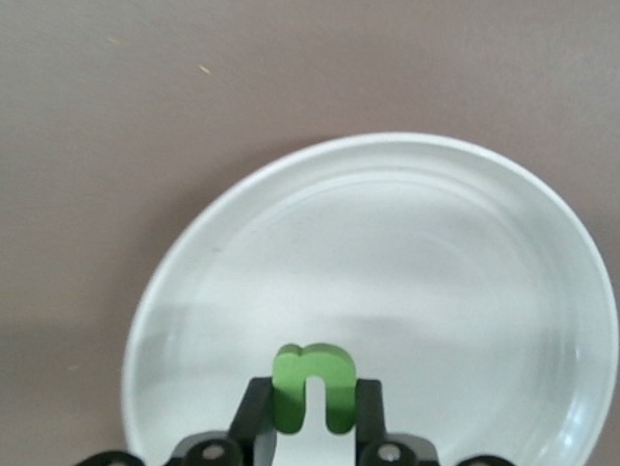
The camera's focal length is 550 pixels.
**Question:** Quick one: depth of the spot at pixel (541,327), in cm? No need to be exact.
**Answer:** 23cm

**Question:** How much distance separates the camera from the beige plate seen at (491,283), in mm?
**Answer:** 227mm

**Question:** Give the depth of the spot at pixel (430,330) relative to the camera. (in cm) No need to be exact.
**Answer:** 23cm

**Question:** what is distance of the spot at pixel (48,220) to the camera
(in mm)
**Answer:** 213mm

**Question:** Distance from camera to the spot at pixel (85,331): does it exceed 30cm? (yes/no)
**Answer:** No

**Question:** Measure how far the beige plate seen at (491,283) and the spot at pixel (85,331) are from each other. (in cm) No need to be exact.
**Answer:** 17cm

